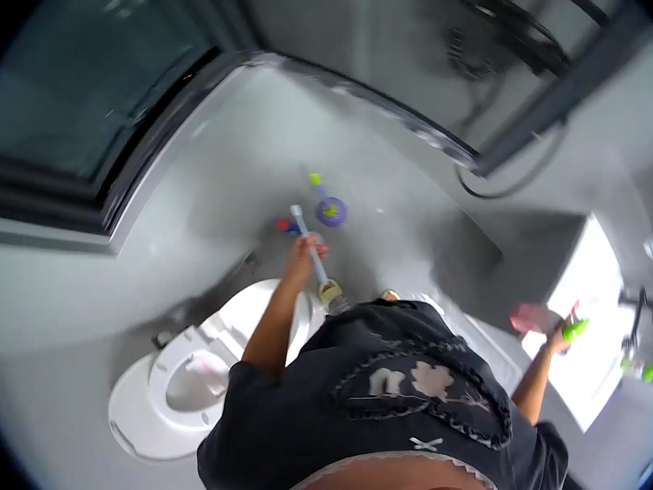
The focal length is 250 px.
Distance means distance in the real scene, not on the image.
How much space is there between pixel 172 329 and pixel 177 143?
2.775ft

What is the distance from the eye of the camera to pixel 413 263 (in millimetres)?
1300

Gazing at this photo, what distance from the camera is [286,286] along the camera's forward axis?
1.508 feet

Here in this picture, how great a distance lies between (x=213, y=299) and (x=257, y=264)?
355 mm

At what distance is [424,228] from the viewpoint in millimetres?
1281

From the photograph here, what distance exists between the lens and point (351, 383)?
8.45 inches

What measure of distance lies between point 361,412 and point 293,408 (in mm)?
59

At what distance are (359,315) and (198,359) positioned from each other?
0.820m

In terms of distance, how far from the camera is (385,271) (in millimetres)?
1352

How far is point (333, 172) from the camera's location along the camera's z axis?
1.318 metres

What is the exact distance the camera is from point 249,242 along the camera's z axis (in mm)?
1329

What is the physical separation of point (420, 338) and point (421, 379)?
0.276 feet

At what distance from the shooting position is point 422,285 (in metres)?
1.316

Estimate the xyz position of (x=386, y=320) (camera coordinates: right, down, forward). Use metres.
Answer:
(0.090, 0.114, 0.361)

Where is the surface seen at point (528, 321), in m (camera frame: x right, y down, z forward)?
(0.534, 0.203, 0.483)

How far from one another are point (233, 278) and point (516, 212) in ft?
4.575

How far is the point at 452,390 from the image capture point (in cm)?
21.0

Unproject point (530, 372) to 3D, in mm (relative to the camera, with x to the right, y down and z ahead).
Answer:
(433, 277, 352)
